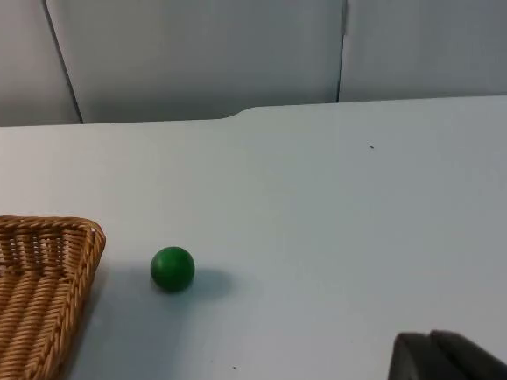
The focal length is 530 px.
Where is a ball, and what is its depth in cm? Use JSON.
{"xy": [172, 269], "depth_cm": 52.0}
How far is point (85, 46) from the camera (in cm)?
79.3
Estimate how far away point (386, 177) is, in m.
0.65
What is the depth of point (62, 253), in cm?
54.5
